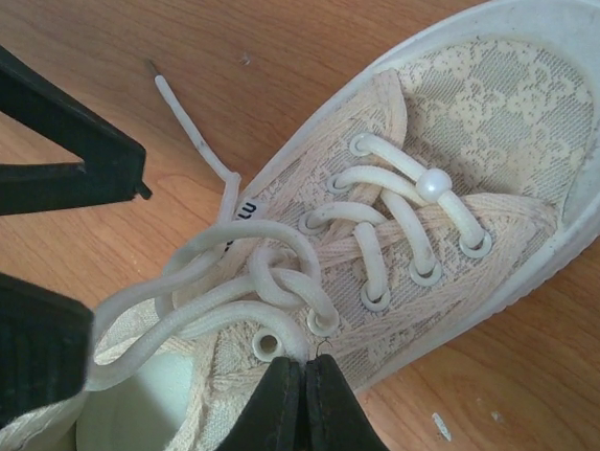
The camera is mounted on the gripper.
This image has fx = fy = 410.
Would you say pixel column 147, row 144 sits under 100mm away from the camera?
Nope.
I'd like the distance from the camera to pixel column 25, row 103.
About 97mm.
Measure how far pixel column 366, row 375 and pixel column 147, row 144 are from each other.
About 174mm.
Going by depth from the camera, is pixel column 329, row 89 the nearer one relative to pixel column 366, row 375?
Nope.
